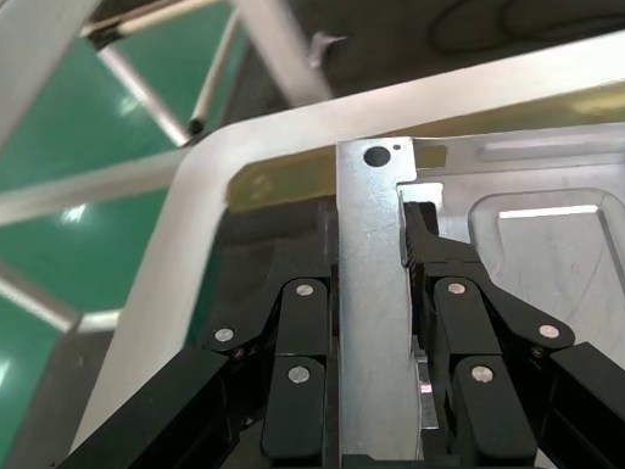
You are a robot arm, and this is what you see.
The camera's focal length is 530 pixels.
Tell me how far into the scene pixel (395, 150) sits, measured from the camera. 17.3cm
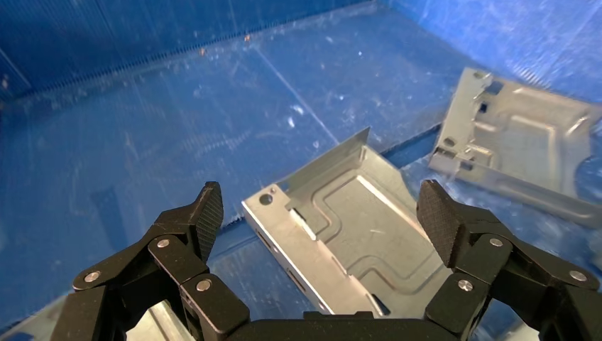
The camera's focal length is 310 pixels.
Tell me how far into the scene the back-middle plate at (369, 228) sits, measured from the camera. 19.4cm
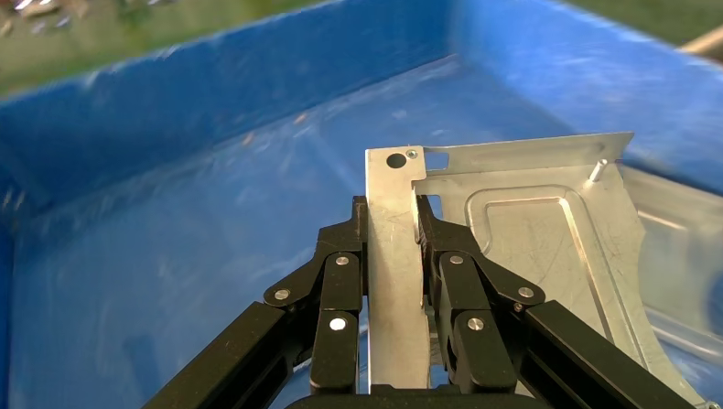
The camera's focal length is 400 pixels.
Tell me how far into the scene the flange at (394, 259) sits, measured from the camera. 14.9cm
